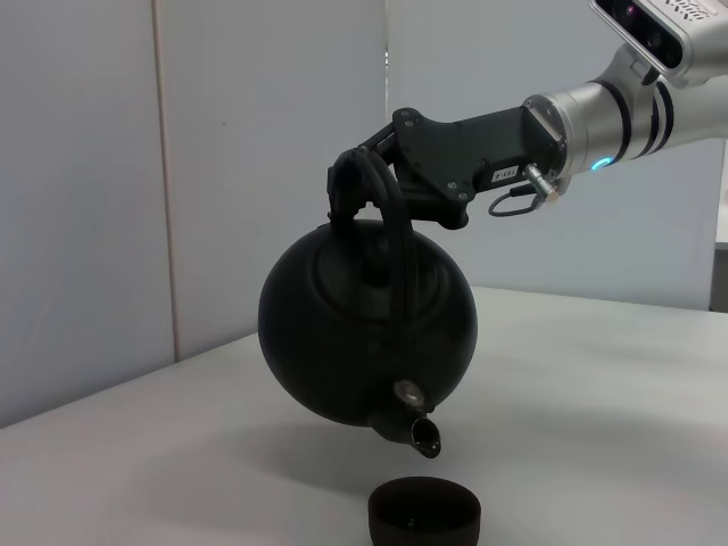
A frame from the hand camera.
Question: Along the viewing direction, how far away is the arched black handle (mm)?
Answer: 332

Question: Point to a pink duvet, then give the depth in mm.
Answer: Not found.

